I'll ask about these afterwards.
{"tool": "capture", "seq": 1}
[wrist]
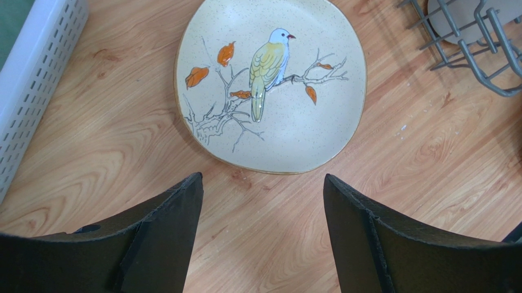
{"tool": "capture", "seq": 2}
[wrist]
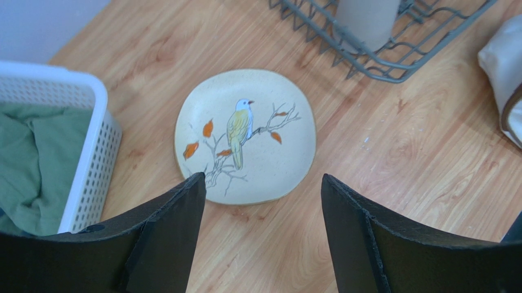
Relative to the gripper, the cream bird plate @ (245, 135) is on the left.
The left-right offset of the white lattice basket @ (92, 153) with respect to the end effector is 19 centimeters left.
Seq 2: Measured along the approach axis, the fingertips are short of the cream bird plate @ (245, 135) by 18 centimeters.
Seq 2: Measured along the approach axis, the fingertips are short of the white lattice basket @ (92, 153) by 10 centimeters.
